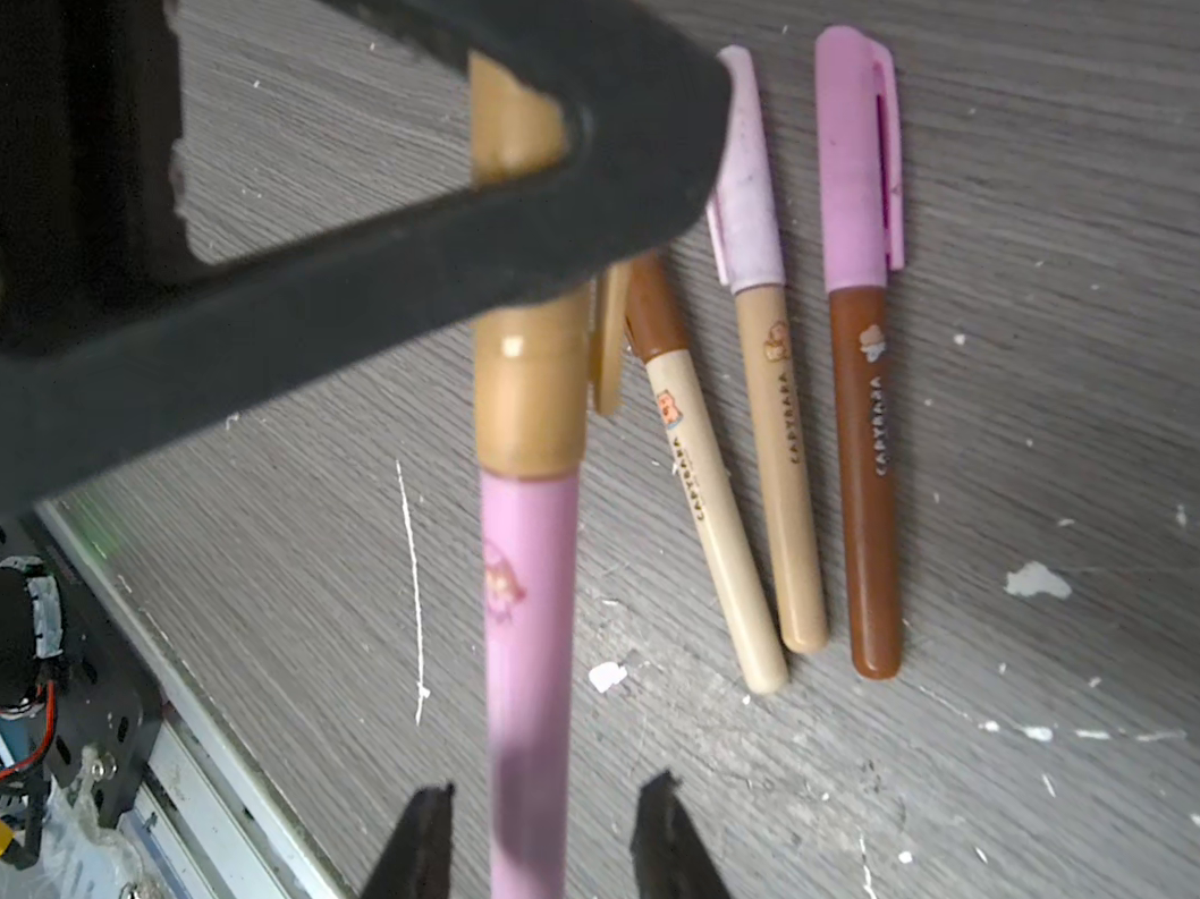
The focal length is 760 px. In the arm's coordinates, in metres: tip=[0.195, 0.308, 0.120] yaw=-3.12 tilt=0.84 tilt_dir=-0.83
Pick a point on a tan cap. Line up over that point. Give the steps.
Tan cap: pixel (530, 374)
Going straight down, the gripper lands at: (541, 824)
Offset right in the image ≈ 0.011 m
Offset up in the image ≈ 0.049 m
Image right, in the arm's axes = (cos(yaw), sin(yaw)) = (cos(-3.12), sin(-3.12)) = (-1.000, -0.022)
Image up, in the arm's axes = (-sin(yaw), cos(yaw)) = (0.022, -1.000)
Move = offset right × image right + offset up × image up = 0.011 × (-1.000, -0.022) + 0.049 × (0.022, -1.000) = (-0.010, -0.049) m
Goal = tip + move = (0.195, 0.308) + (-0.010, -0.049) = (0.185, 0.259) m
Distance to move = √((-0.010)² + (-0.049)²) = 0.050 m
Lined up already (within 0.02 m)? 0.050 ≥ 0.02, so no
